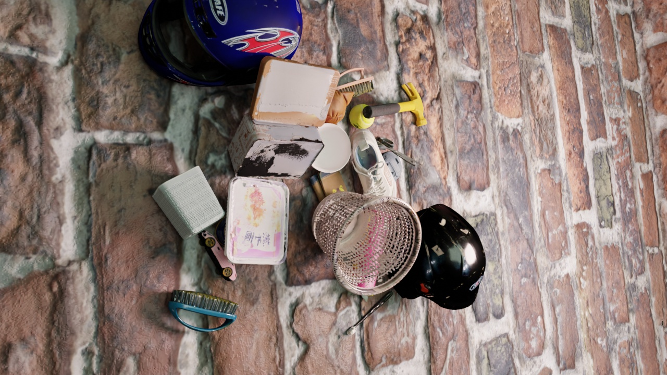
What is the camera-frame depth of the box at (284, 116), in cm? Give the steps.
Edge pixels: (296, 61), (268, 176)
True span across the view ~ 24.9 cm
Span in pixels = sqrt((296 - 268)**2 + (176 - 61)**2) = 118 px
Focal length ~ 480 px
Depth = focal length * true span / span in pixels = 480 * 24.9 / 118 = 101.3 cm
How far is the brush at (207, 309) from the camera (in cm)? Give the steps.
Edge pixels: (168, 302), (235, 319)
True span across the view ~ 13.9 cm
Span in pixels = sqrt((235 - 168)**2 + (319 - 302)**2) = 69 px
Depth = focal length * true span / span in pixels = 480 * 13.9 / 69 = 96.7 cm
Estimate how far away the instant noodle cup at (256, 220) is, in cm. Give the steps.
Edge pixels: (256, 178), (256, 264)
True span across the view ~ 17.8 cm
Span in pixels = 264 - 178 = 86 px
Depth = focal length * true span / span in pixels = 480 * 17.8 / 86 = 99.3 cm
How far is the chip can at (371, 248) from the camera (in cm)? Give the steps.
Edge pixels: (374, 209), (365, 288)
True span across the view ~ 20.3 cm
Span in pixels = sqrt((374 - 365)**2 + (288 - 209)**2) = 80 px
Depth = focal length * true span / span in pixels = 480 * 20.3 / 80 = 121.8 cm
